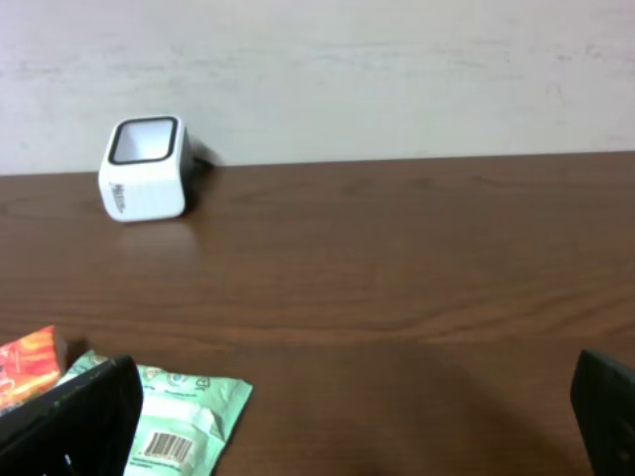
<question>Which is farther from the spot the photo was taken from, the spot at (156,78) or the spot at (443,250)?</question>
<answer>spot at (156,78)</answer>
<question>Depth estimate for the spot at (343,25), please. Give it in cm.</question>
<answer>52.3</answer>
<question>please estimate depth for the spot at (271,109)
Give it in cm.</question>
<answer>58.5</answer>
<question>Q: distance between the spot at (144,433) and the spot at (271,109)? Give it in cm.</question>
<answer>44.3</answer>
